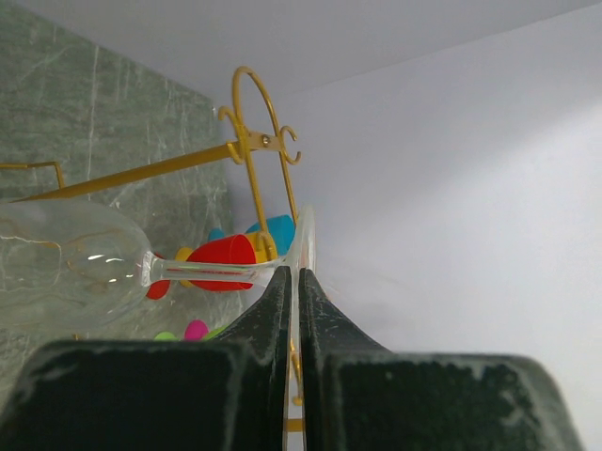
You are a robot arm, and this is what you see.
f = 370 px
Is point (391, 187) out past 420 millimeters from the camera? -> yes
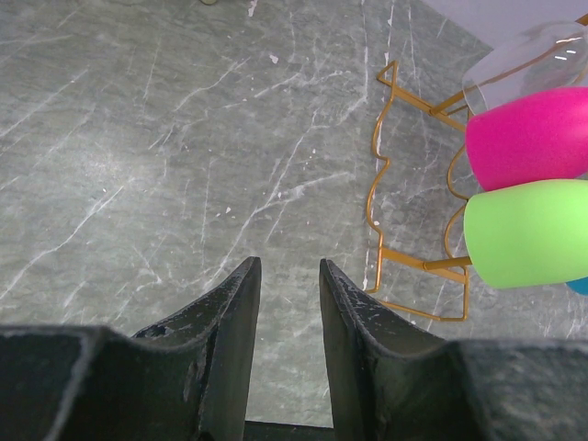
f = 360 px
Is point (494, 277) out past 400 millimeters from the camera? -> no
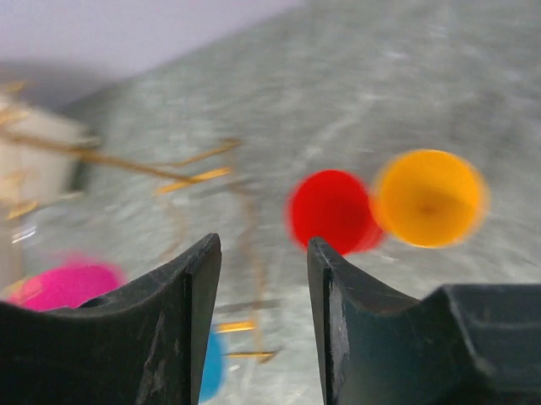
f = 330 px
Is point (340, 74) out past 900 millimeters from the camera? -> no
